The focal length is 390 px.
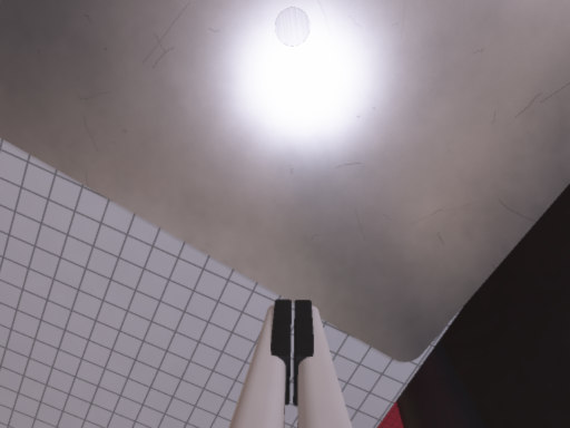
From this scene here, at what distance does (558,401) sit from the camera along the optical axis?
0.52 m

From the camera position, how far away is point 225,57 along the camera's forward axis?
0.855 ft

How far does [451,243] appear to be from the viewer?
291 millimetres

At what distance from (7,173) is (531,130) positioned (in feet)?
1.25

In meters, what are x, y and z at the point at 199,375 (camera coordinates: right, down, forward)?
(-0.075, 0.142, 0.342)

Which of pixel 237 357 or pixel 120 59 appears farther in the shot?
pixel 237 357

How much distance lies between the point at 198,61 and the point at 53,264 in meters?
0.20

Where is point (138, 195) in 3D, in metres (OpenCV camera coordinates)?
(-0.111, -0.014, 0.294)

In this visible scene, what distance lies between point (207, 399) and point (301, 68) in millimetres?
291

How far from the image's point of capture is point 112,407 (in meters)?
0.36

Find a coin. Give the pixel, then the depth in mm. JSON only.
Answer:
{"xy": [292, 27], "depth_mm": 251}

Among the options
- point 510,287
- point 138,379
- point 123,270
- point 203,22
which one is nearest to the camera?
point 203,22

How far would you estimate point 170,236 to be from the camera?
304mm

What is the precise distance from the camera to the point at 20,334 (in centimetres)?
34.0

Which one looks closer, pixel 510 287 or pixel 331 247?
pixel 331 247

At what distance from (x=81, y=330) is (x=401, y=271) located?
274 mm

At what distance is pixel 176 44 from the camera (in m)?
0.26

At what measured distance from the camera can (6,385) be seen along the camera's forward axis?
0.36 meters
